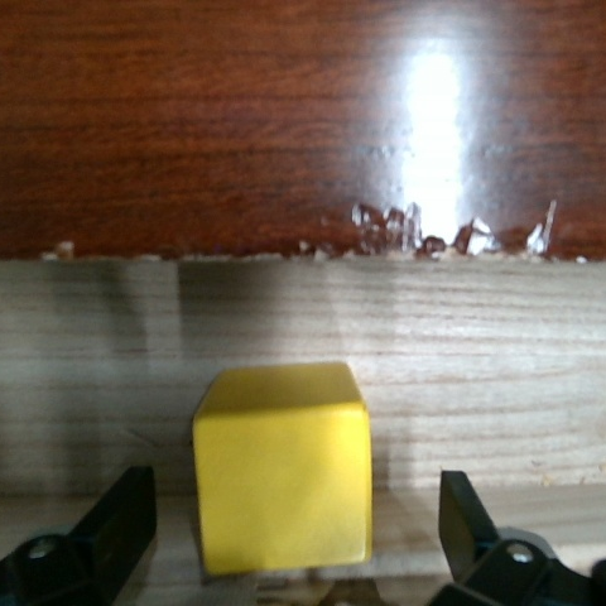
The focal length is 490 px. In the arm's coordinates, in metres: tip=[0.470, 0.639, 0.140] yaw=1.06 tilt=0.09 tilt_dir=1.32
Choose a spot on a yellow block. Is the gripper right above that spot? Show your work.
Yellow block: at (282, 432)
Where the gripper would land: (301, 482)
Error right in the image ≈ -0.005 m
Error up in the image ≈ 0.027 m
Image right, in the arm's axes = (cos(yaw), sin(yaw)) = (cos(1.06), sin(1.06)) = (0.489, 0.872)
Image up, in the arm's axes = (-sin(yaw), cos(yaw)) = (-0.872, 0.489)
Move = error right × image right + error up × image up = -0.005 × (0.489, 0.872) + 0.027 × (-0.872, 0.489) = (-0.026, 0.009) m
Target = tip + move = (0.470, 0.639) + (-0.026, 0.009) = (0.444, 0.648) m
Distance to move = √((-0.026)² + 0.009²) = 0.028 m
Lined up (within 0.02 m)? 0.028 ≥ 0.02, so no
